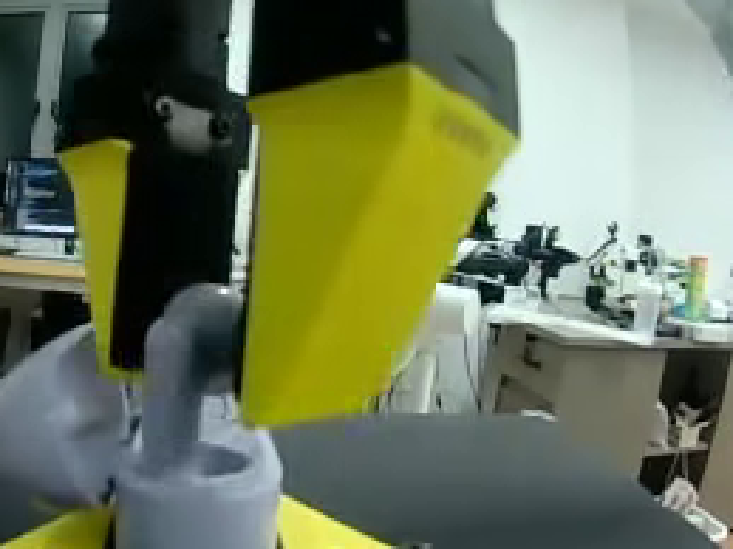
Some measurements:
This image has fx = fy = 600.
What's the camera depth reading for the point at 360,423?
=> Roughly 0.66 metres.
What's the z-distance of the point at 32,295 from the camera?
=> Roughly 2.08 metres.
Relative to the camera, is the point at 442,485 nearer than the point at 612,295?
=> Yes.
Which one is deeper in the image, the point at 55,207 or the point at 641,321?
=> The point at 55,207.
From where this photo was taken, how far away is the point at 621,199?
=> Roughly 3.01 metres.
